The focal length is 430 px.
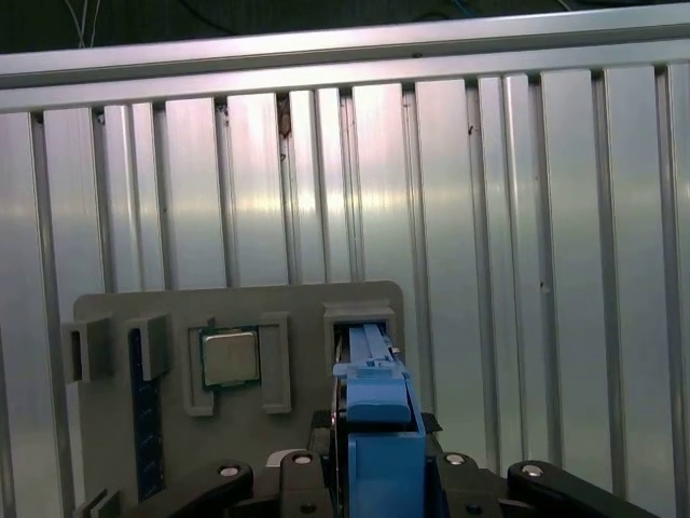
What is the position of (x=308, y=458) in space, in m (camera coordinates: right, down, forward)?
(-0.009, 0.052, 0.115)

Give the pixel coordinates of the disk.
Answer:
(377, 421)

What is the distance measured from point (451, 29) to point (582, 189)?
0.131 m

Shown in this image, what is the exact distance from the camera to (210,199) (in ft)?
0.896

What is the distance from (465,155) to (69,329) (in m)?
0.261

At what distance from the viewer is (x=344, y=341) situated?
22.2 centimetres

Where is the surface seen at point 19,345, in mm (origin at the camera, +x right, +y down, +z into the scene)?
(-211, 53, 276)

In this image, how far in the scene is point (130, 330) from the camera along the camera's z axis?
0.803 feet

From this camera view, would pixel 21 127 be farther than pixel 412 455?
Yes

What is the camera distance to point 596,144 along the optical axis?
272mm

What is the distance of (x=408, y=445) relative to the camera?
0.116 m

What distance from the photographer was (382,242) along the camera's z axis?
10.70 inches

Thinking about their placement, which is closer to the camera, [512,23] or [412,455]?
[412,455]

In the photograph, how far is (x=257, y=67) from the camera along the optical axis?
0.277m

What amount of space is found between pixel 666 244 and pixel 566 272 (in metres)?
0.067

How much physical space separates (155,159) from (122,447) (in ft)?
0.607

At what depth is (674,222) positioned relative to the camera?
27.1cm
